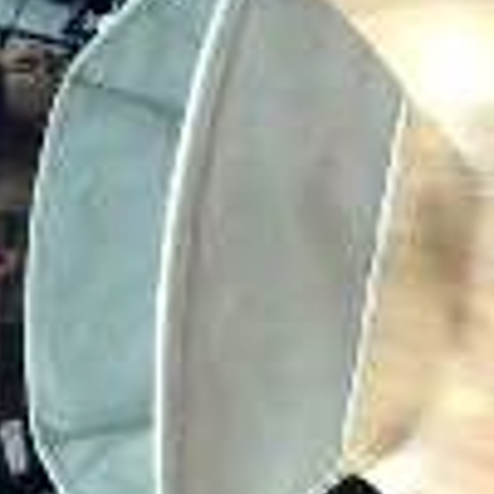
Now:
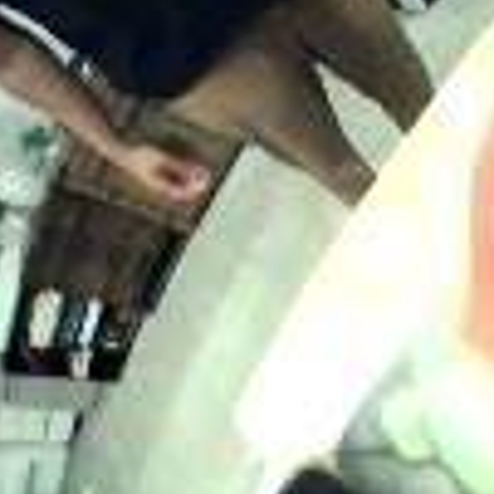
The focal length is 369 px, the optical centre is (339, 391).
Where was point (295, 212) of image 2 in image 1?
hidden
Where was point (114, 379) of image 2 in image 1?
hidden
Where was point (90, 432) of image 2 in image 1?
out of view
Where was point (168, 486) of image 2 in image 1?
out of view
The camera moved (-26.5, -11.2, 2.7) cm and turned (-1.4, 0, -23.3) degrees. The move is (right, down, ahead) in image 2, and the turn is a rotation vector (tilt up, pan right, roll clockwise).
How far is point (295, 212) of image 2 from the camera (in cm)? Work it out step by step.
In image 1: hidden, so can't triangulate
Depth ≈ 153.4 cm
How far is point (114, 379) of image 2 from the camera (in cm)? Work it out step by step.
In image 1: hidden, so can't triangulate
Depth ≈ 230.7 cm
